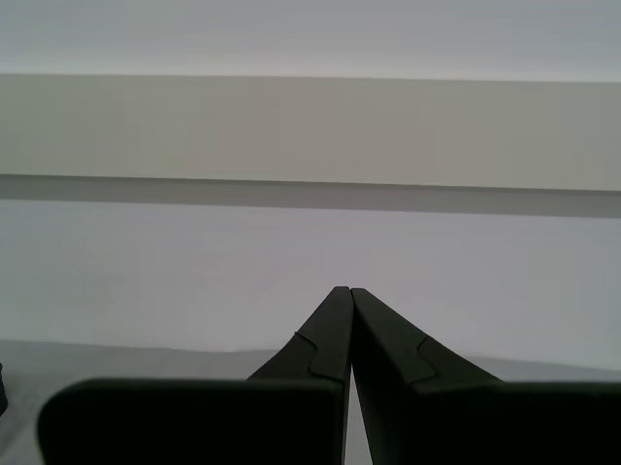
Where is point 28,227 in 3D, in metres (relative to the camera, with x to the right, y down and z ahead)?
(-0.367, -0.009, 0.472)

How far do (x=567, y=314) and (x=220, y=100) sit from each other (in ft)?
1.596

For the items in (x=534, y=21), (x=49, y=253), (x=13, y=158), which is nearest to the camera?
(x=534, y=21)

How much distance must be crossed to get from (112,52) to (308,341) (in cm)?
42.3

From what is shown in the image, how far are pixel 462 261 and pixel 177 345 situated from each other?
0.395 meters

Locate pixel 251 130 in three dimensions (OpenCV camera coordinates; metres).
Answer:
(-0.067, -0.107, 0.387)

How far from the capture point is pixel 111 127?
1.287 feet

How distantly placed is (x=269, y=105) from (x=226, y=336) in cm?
31.0

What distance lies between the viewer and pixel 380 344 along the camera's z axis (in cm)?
7.0

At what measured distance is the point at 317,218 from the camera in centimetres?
45.2

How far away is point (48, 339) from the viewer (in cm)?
52.4

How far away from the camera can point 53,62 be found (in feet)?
1.255

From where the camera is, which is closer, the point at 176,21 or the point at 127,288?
the point at 176,21

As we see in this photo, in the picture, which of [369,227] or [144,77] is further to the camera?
[369,227]

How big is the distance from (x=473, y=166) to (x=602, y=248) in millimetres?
203

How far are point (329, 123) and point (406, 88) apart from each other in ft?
0.267

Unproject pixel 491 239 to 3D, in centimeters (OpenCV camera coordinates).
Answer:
(20.8, 0.7, 44.6)

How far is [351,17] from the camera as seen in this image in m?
0.358

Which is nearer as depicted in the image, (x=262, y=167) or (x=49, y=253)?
(x=262, y=167)

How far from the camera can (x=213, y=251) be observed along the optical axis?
1.546 feet

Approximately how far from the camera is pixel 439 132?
37.9cm

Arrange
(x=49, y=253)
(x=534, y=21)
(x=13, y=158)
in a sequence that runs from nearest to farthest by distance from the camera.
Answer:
(x=534, y=21) < (x=13, y=158) < (x=49, y=253)

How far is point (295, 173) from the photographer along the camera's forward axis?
15.88 inches
